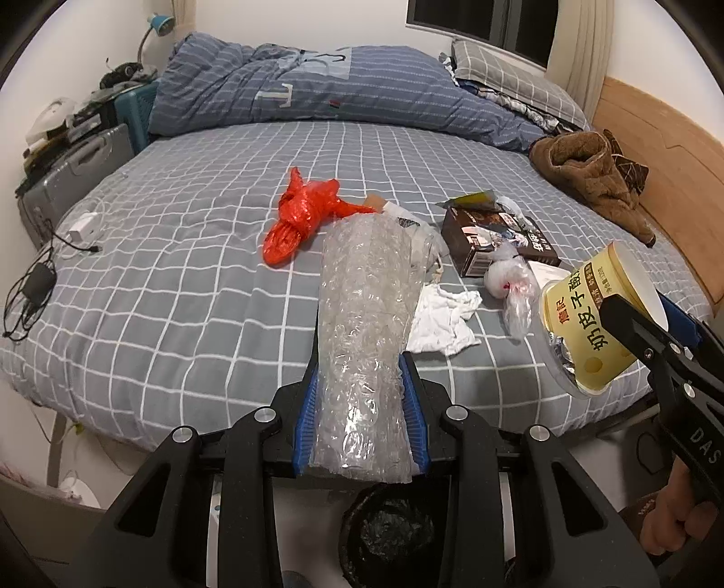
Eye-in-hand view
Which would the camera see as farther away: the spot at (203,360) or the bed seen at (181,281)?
The bed seen at (181,281)
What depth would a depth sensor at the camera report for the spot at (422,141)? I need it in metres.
0.725 metres
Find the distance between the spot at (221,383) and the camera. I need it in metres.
0.207 metres
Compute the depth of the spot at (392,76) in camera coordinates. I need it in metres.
0.692 metres
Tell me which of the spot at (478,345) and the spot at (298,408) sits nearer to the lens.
The spot at (298,408)
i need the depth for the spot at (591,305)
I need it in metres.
0.109 metres
